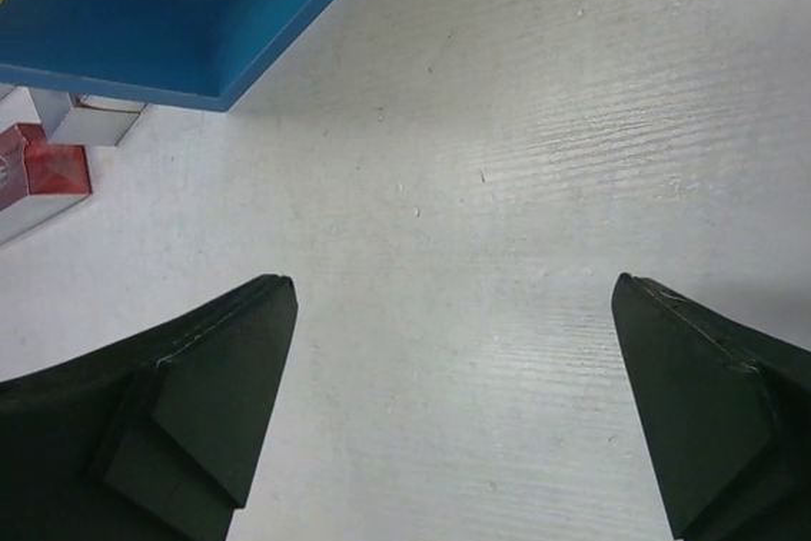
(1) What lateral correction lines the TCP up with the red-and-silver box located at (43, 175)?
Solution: 28.3 cm left
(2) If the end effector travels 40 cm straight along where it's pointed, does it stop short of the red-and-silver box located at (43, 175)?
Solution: No
